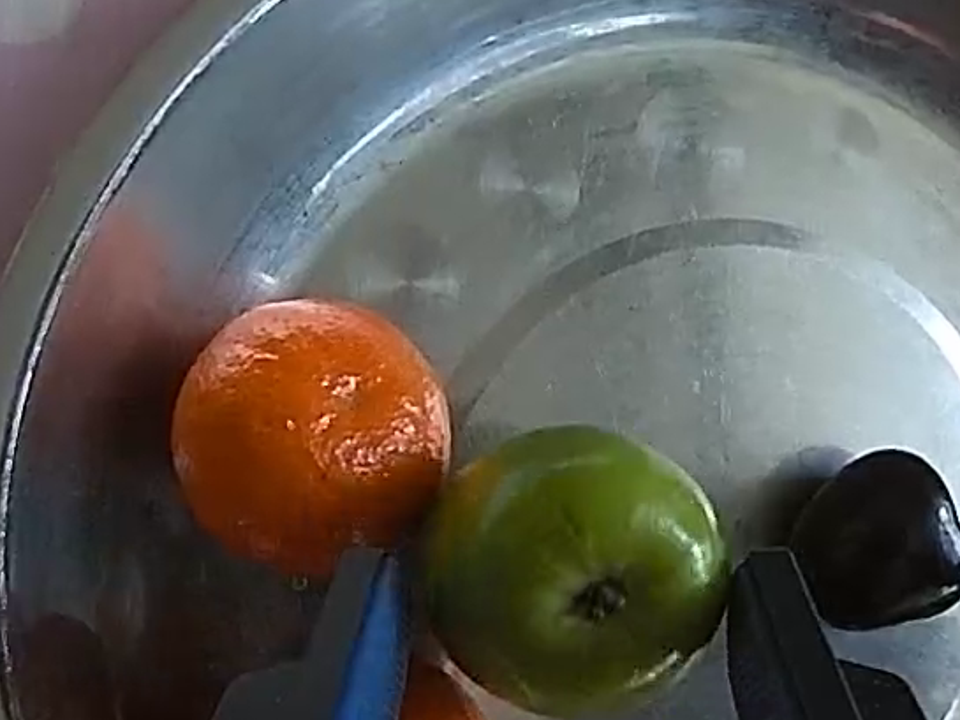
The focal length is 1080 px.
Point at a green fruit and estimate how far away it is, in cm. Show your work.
Pixel: (578, 560)
Opposite edges: (439, 640), (703, 496)
Span in pixels = sqrt((703 - 439)^2 + (640 - 496)^2) = 301 px
Physical span ≈ 3.3 cm
Distance from the camera = focal length * physical span / span in pixels = 1080 * 3.3 / 301 = 11.8 cm
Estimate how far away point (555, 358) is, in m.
0.173
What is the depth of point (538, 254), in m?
0.174
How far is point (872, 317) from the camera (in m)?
0.188
